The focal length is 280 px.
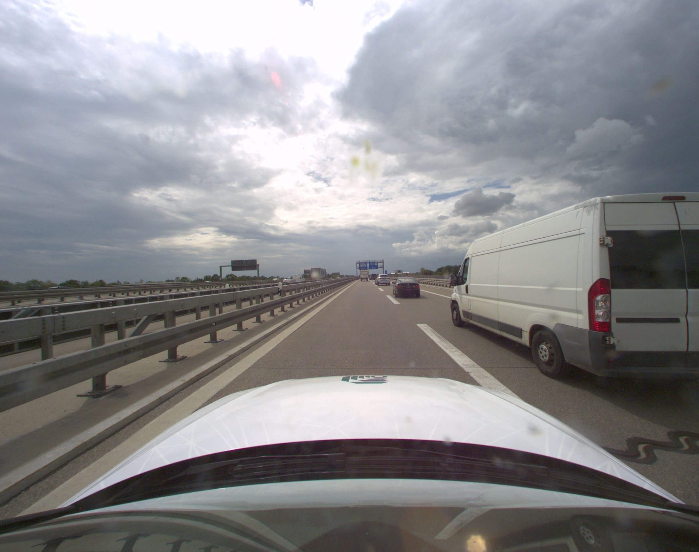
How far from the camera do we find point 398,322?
8.78 metres

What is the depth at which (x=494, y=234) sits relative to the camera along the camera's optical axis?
18.8 ft

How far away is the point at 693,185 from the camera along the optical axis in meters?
2.58

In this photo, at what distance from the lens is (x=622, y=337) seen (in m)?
2.71

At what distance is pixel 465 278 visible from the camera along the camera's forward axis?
706 centimetres

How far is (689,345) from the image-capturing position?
8.20ft

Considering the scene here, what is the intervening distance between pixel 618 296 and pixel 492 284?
9.42ft

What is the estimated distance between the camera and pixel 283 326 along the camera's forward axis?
27.9 feet

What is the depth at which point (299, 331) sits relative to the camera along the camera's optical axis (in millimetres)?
7690

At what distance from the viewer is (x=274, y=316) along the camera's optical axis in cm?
1012

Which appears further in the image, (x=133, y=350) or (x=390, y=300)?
(x=390, y=300)

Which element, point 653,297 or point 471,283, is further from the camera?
point 471,283

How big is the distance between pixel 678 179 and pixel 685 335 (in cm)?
149

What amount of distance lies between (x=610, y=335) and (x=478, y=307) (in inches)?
136

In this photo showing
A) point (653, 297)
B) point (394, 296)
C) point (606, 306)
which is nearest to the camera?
point (653, 297)

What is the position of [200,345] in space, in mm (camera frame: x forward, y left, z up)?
(5980, 3097, -1431)

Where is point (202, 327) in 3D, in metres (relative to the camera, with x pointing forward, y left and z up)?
(5.44, 2.77, -0.96)

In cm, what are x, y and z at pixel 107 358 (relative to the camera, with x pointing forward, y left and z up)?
(343, 284, -96)

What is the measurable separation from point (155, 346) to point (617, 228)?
19.4ft

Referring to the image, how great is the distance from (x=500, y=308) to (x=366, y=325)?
13.0 ft

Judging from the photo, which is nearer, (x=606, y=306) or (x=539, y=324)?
(x=606, y=306)

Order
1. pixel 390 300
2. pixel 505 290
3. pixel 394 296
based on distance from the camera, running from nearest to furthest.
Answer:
pixel 505 290 → pixel 390 300 → pixel 394 296

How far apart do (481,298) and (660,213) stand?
3.77 m
